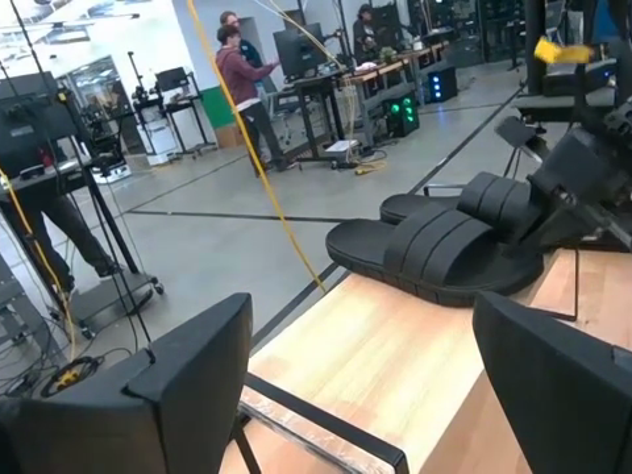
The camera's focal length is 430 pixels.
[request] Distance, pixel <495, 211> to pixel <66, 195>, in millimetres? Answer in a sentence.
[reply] A straight line from pixel <495, 211> to pixel <66, 195> would be 2709 millimetres long.
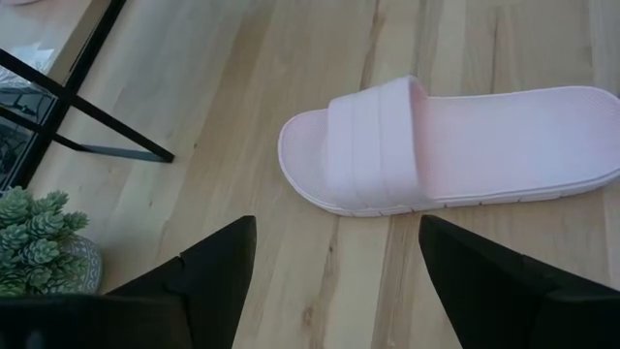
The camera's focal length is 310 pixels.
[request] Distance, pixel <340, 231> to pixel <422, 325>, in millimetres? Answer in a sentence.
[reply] A straight line from pixel <340, 231> to pixel <422, 325> would be 92 millimetres long.
